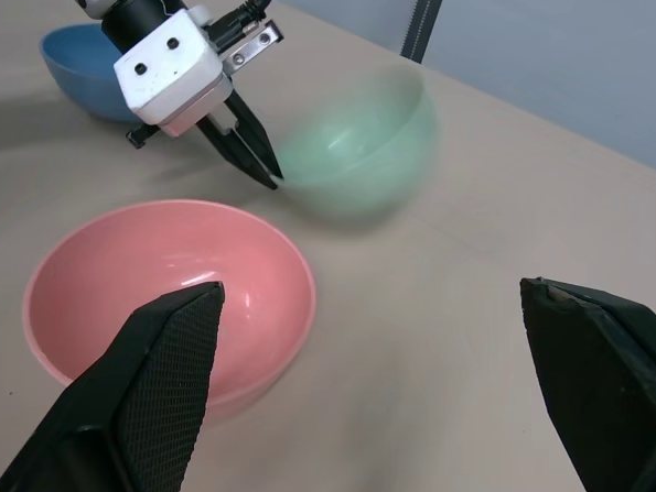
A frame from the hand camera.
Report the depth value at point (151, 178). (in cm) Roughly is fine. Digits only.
35
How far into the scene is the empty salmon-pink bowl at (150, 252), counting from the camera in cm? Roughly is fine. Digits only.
26
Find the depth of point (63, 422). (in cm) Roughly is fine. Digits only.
6
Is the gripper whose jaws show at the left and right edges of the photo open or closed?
The gripper is open, with its jaws spread wide apart.
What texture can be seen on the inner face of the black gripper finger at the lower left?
It has a fine, grid-like mesh texture.
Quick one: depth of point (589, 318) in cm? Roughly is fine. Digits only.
7
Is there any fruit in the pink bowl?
No, there is no fruit visible in the pink bowl.
